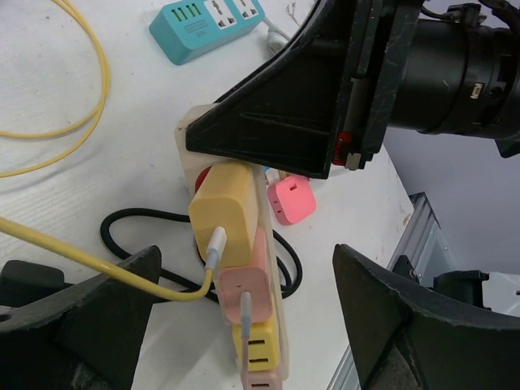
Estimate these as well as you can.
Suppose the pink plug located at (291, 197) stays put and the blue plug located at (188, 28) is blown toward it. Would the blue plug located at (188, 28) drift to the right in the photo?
yes
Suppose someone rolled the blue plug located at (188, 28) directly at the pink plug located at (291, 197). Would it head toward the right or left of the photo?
right
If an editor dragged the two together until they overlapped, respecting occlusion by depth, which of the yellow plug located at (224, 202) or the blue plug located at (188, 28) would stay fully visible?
the yellow plug
